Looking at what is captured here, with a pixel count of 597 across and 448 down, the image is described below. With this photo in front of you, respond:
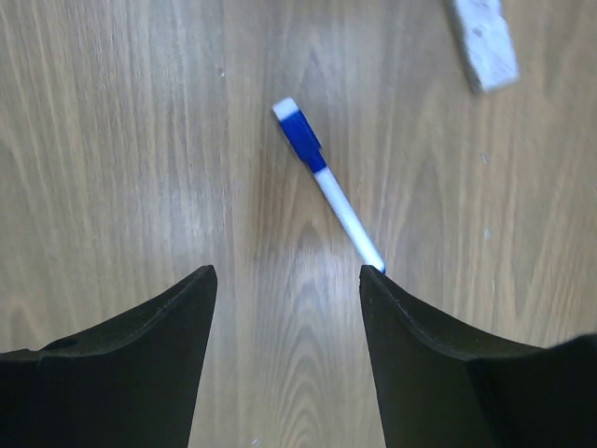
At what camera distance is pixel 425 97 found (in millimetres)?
196

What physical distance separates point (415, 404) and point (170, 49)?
189 mm

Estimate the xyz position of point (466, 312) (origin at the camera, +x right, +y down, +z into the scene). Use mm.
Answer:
(104, 54, 229)

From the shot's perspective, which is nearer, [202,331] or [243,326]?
[202,331]

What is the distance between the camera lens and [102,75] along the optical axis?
18.5cm

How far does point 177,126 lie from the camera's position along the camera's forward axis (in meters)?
0.193

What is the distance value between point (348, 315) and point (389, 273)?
36 mm

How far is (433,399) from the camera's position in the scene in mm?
65

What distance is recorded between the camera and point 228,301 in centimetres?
21.8

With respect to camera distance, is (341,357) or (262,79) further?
(341,357)

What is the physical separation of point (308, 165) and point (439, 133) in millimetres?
75

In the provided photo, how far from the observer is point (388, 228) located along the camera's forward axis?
0.213m

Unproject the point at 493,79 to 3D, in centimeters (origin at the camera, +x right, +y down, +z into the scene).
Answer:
(9.8, -7.4, 18.4)

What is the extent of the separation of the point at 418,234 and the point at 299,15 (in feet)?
0.443

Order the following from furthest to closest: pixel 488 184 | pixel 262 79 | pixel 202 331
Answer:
pixel 488 184 → pixel 262 79 → pixel 202 331

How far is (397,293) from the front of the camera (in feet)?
0.355

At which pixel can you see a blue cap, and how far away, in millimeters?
[302, 140], 188 millimeters

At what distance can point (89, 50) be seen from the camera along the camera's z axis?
0.597 ft
